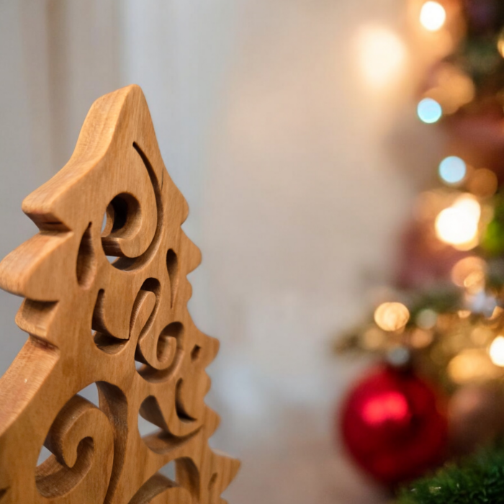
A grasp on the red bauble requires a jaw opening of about 0.060 meters.
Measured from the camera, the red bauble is 0.370 meters away.
